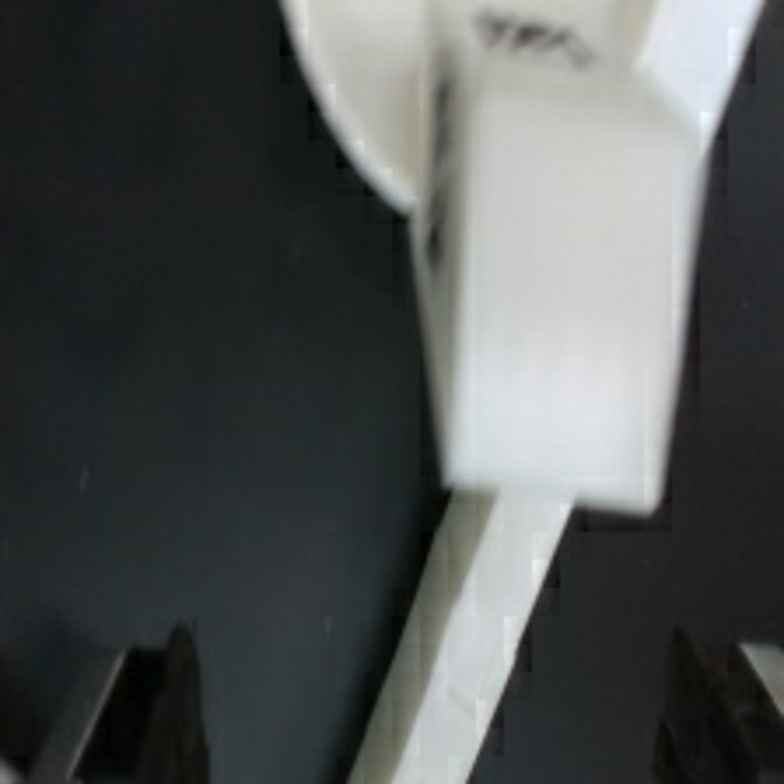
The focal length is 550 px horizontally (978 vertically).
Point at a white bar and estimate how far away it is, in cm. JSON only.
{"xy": [474, 631], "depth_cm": 16.3}
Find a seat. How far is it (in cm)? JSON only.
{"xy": [369, 89], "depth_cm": 15.3}
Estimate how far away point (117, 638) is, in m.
0.184
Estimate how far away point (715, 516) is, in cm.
19.8
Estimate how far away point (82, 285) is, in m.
0.164
